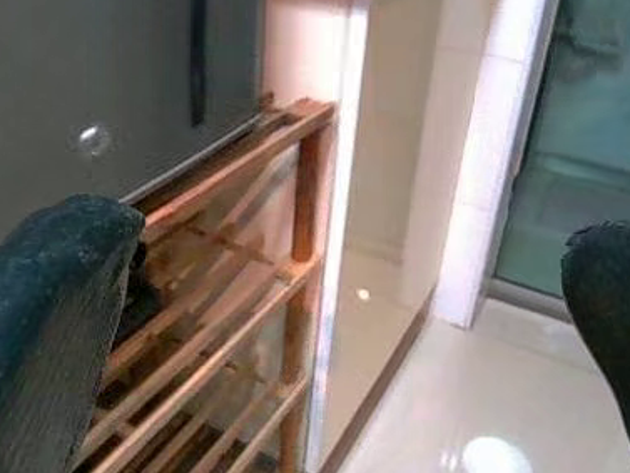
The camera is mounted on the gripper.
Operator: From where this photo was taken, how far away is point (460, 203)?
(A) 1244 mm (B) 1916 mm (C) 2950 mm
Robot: A
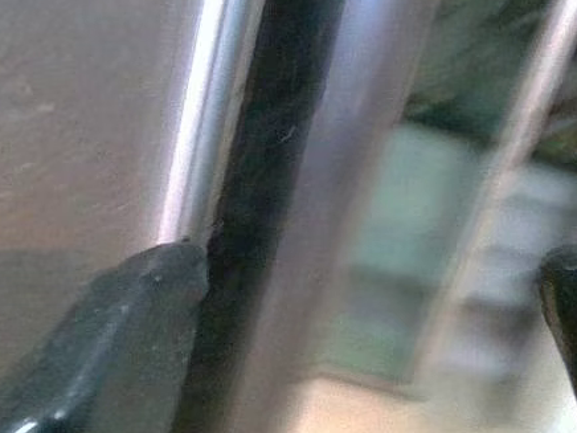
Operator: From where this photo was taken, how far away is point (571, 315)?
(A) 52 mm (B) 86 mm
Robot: B
